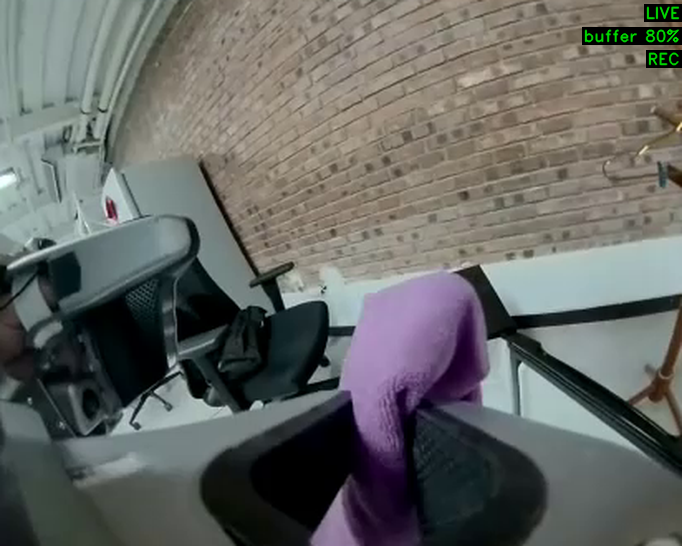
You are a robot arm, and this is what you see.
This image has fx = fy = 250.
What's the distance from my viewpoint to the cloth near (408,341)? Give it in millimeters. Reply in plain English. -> Maybe 94 mm.
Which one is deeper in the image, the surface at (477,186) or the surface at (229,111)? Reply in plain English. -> The surface at (229,111).
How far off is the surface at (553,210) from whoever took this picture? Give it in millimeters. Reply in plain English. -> 722 mm, roughly.
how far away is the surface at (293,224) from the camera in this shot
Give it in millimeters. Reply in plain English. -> 1414 mm.
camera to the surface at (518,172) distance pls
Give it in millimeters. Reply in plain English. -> Maybe 733 mm.
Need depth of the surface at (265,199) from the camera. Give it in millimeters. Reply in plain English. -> Its depth is about 1428 mm.
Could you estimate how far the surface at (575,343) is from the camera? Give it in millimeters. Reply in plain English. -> It's roughly 760 mm from the lens.
